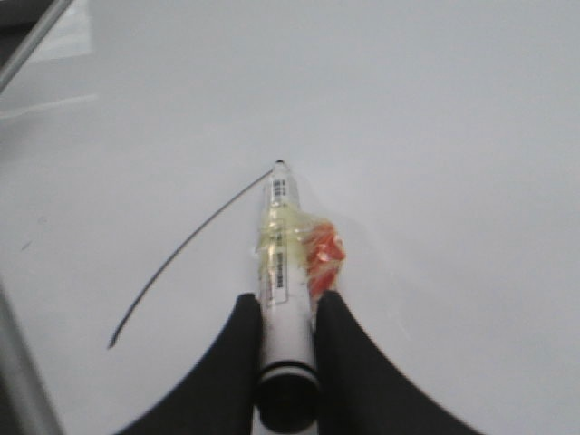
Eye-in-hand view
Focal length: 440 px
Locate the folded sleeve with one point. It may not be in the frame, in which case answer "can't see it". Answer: can't see it
Find the depth of the marker at pixel (283, 273). Report lengths in metres. It may not be in the frame, in which case answer "can't see it". Answer: approximately 0.122 meters
Based on this photo, what's the distance between the point at (314, 346) and the point at (210, 235), in metres? Answer: approximately 0.137 meters
